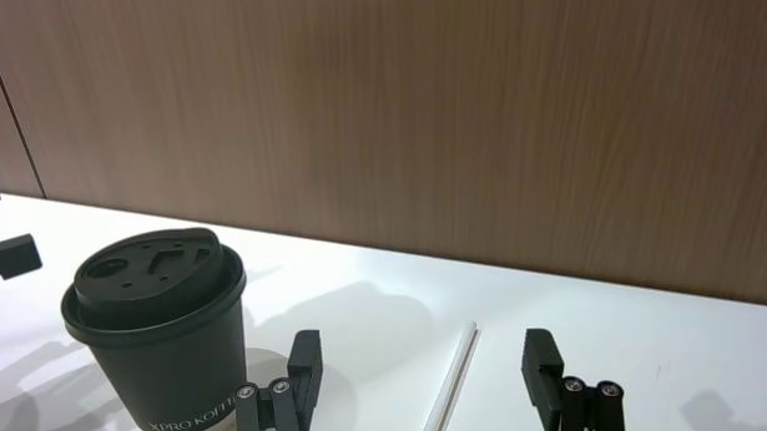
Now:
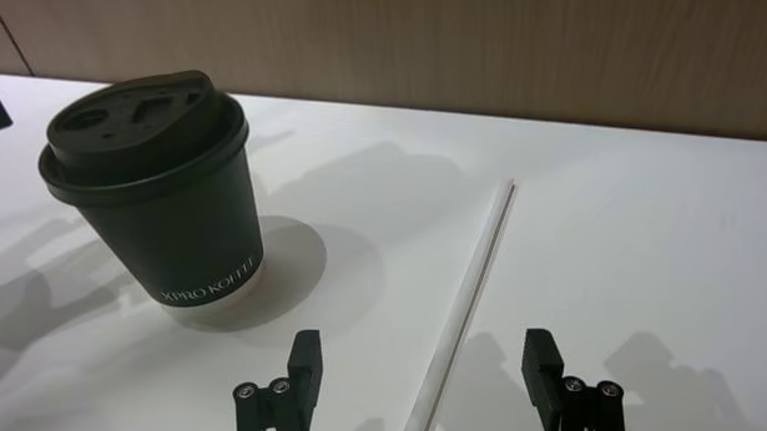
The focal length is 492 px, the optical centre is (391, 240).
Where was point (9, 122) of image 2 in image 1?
[39, 265]
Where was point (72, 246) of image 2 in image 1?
[65, 369]
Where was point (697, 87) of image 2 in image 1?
[633, 247]
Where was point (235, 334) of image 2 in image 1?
out of view
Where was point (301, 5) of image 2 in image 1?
[297, 160]
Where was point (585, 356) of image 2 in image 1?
out of view
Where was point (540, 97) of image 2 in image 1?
[501, 247]
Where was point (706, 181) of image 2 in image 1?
[644, 330]
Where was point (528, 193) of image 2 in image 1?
[489, 336]
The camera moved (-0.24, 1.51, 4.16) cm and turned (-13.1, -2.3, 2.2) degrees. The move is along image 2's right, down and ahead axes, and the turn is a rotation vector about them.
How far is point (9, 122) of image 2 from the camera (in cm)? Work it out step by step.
In image 1: (39, 265)
Lens distortion: small
Without the rotation = (39, 265) rotated by (13.1, 2.3, -2.2) degrees = (63, 165)
Shift in x = 63 − 9 = 54 px
Pixels from centre = 63 − 391 = -328 px
Depth = (focal length × move right − pixels from centre × move ahead) / shift = (492 × (-0.24) − (-328) × 4.16) / 54 = (-118.08 − (-1364.48)) / 54 = 1246.4 / 54 = 23.1 cm
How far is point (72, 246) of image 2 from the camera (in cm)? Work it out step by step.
In image 1: (65, 369)
Lens distortion: small
Without the rotation = (65, 369) rotated by (13.1, 2.3, -2.2) degrees = (106, 263)
Shift in x = 106 − 72 = 34 px
Pixels from centre = 106 − 391 = -285 px
Depth = (focal length × move right − pixels from centre × move ahead) / shift = (492 × (-0.24) − (-285) × 4.16) / 34 = (-118.08 − (-1185.6)) / 34 = 1067.52 / 34 = 31.4 cm
